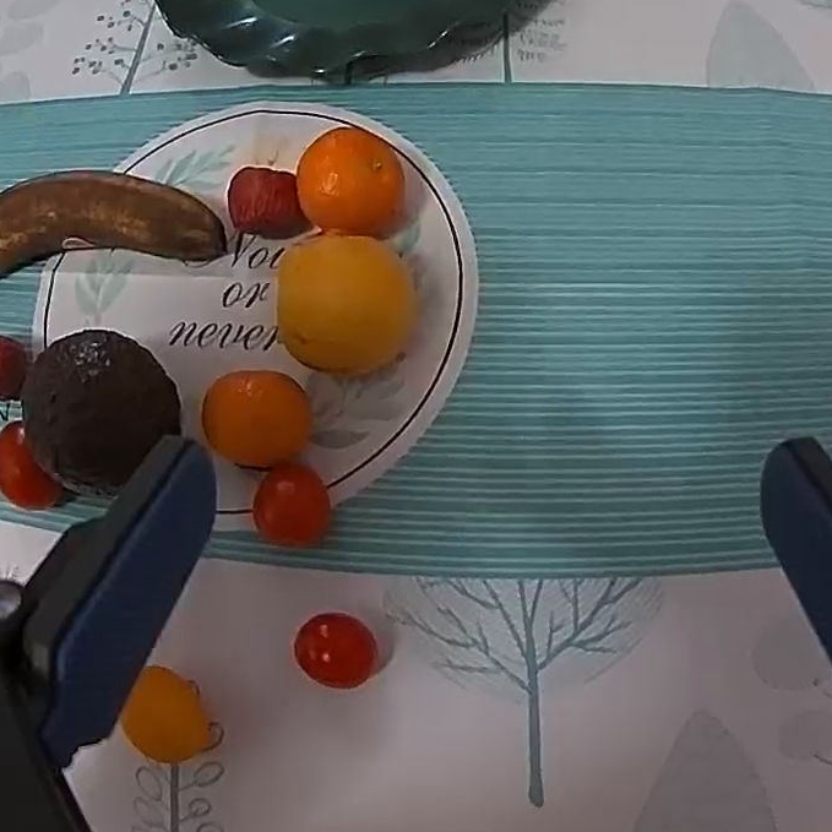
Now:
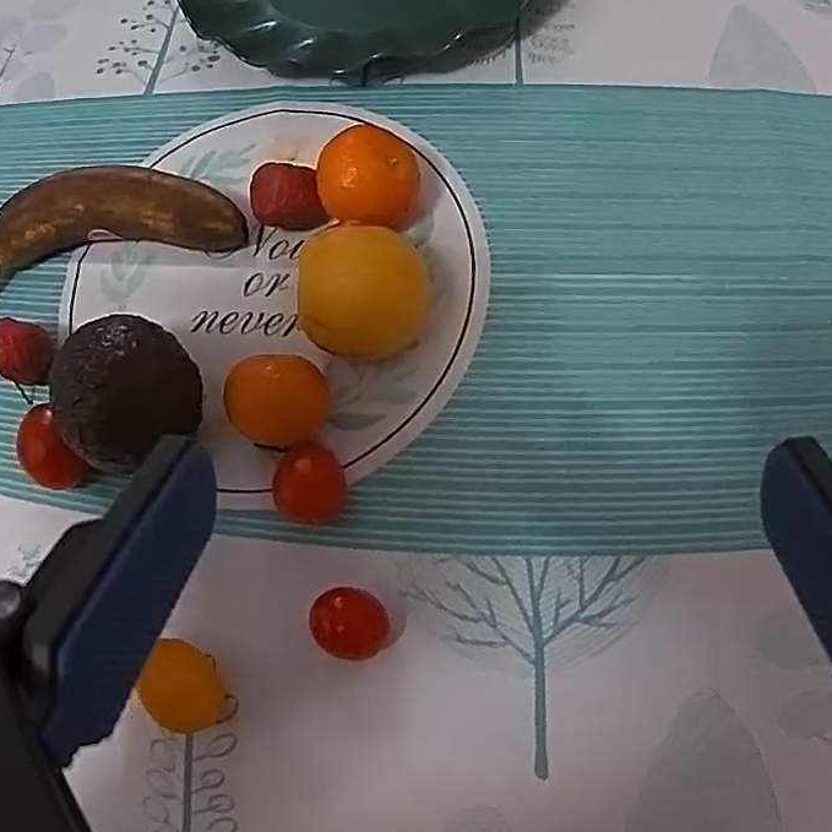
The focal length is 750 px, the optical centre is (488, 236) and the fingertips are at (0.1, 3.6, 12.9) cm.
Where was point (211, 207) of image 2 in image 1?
[188, 215]
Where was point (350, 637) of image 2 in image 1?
[337, 664]
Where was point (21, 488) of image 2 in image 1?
out of view
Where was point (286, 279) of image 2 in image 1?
[265, 290]
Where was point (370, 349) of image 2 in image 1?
[354, 364]
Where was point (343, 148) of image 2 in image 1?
[325, 152]
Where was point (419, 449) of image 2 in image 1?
[406, 468]
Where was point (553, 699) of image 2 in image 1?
[547, 725]
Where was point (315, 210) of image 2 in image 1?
[296, 217]
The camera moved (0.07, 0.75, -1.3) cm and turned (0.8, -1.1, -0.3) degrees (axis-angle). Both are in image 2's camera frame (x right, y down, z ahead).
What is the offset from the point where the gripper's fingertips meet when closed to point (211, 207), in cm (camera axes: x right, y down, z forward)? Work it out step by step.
In image 1: (188, 215)
Lens distortion: significant, but it mostly cancels in the depth
With the camera's turn undone = (188, 215) rotated by (-0.8, 1.1, 0.3) degrees = (205, 224)
Parallax in y = 224 - 207 = 17 px
Pixels from centre = 224 - 236 = -12 px
Depth = (focal length * move down - pixels from centre * move ahead) / parallax = (750 * 0.75 - (-12) * (-1.3)) / 17 = (562.5 - 15.6) / 17 = 546.9 / 17 = 32.2 cm
Right of the camera ~ -12.5 cm
Down from the camera ~ -1.3 cm
Offset = (right, down, depth) - fingertips = (-12.5, -1.3, 32.2) - (0.1, 3.6, 12.9) = (-12.6, -4.9, 19.3) cm
Would the fingertips close on that exact spot? no
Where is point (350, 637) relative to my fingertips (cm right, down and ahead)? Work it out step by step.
In image 1: (337, 664)
Lens distortion: too large to triangulate
Estimated depth ~ 22.5 cm
Right of the camera ~ -4.7 cm
Down from the camera ~ 13.6 cm
Offset = (right, down, depth) - fingertips = (-4.7, 13.6, 22.5) - (0.1, 3.6, 12.9) = (-4.8, 10.0, 9.6) cm
Would the fingertips close on that exact spot? no
